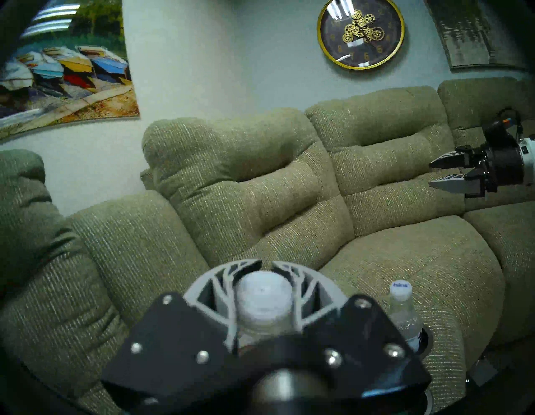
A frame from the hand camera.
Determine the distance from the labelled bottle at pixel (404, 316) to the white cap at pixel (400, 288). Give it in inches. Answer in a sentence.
Taking depth into account, the labelled bottle at pixel (404, 316) and the white cap at pixel (400, 288) are 2.1 inches apart.
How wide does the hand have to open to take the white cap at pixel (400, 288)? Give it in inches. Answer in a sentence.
To grasp the white cap at pixel (400, 288), the gripper must open about 1.3 inches.
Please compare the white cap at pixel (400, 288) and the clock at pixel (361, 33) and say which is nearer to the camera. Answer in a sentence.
In the depth comparison of the white cap at pixel (400, 288) and the clock at pixel (361, 33), the closer one is the white cap.
